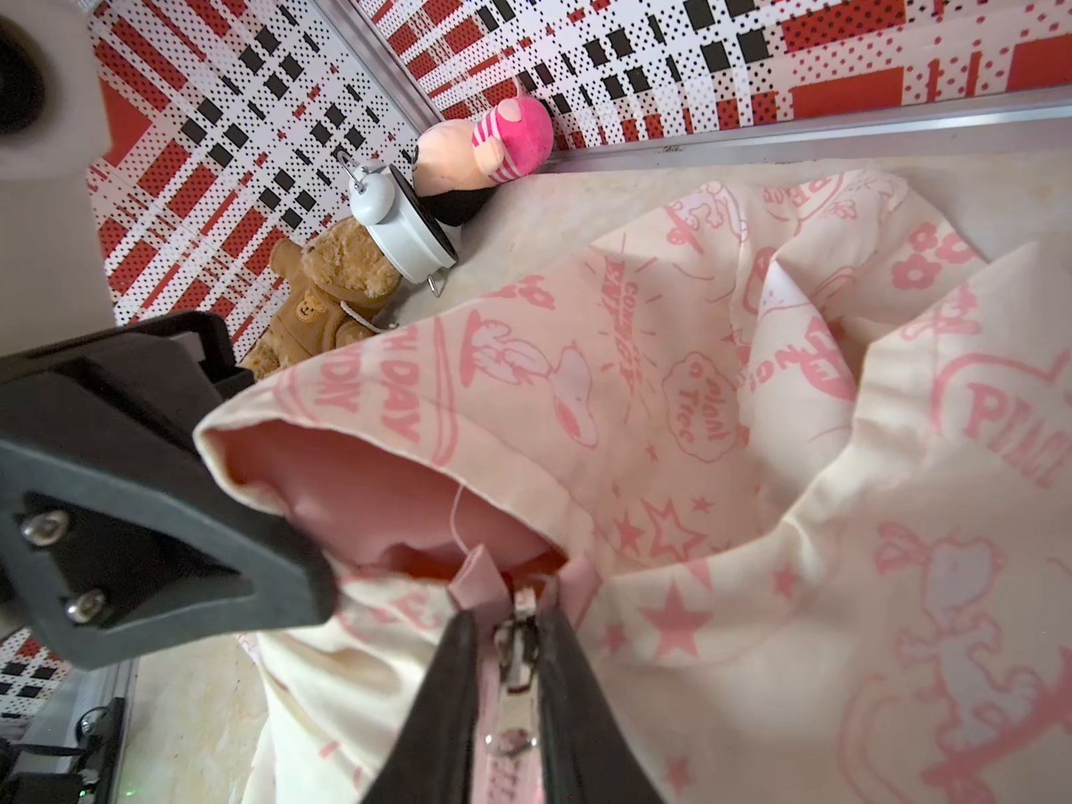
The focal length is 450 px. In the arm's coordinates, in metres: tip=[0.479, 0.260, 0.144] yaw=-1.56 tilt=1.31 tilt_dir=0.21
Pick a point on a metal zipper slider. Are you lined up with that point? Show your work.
Metal zipper slider: at (512, 738)
Spot straight below the gripper: (503, 652)
Error right in the image ≈ 0.006 m
Error up in the image ≈ -0.015 m
Image right, in the arm's axes = (cos(yaw), sin(yaw)) = (cos(-1.56), sin(-1.56)) = (0.011, -1.000)
Image up, in the arm's axes = (-sin(yaw), cos(yaw)) = (1.000, 0.011)
Move = error right × image right + error up × image up = 0.006 × (0.011, -1.000) + (-0.015) × (1.000, 0.011) = (-0.015, -0.006) m
New position = tip + move = (0.479, 0.260) + (-0.015, -0.006) = (0.464, 0.254) m
Length of the move = √((-0.015)² + (-0.006)²) = 0.016 m
Lined up (within 0.02 m)? 0.016 < 0.02, so yes
